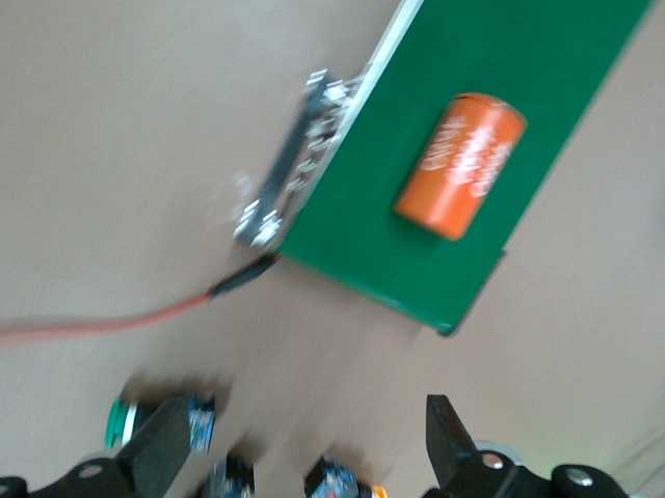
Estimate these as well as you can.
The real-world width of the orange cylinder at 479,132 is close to 5.0 cm.
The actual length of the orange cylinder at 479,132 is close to 9.0 cm.
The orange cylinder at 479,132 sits 24.8 cm from the camera.
